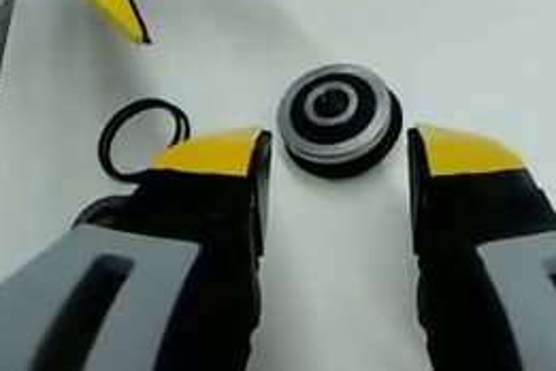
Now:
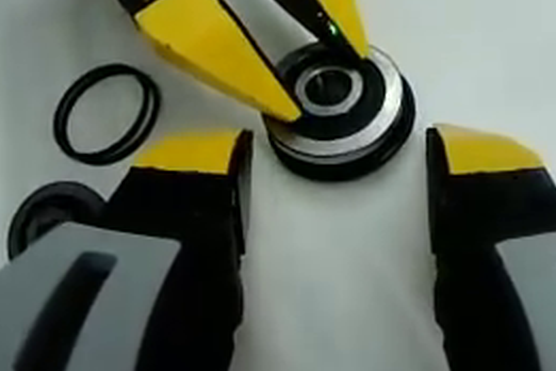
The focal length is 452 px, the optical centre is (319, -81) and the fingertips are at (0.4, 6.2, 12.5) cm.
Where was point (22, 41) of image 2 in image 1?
[61, 79]
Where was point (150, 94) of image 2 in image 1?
[181, 122]
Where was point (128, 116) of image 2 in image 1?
[164, 141]
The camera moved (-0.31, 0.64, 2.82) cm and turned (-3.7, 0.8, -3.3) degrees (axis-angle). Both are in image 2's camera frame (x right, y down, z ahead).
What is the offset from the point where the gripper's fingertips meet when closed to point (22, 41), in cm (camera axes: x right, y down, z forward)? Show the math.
Match in image 1: (61, 79)
Lens distortion: too large to triangulate
Depth by eye ≈ 18.1 cm
Right of the camera ≈ -14.6 cm
Down from the camera ≈ 6.0 cm
From the fingertips = (right, down, depth) - fingertips = (-14.6, 6.0, 18.1) - (0.4, 6.2, 12.5) = (-15.0, -0.2, 5.6) cm
Would the fingertips close on that exact spot? no
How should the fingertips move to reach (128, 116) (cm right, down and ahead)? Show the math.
Match in image 1: (164, 141)
Lens distortion: too large to triangulate
Depth by eye ≈ 14.1 cm
Right of the camera ≈ -6.8 cm
Down from the camera ≈ 7.1 cm
From the fingertips = (right, down, depth) - fingertips = (-6.8, 7.1, 14.1) - (0.4, 6.2, 12.5) = (-7.2, 0.9, 1.6) cm
Would the fingertips close on that exact spot? no
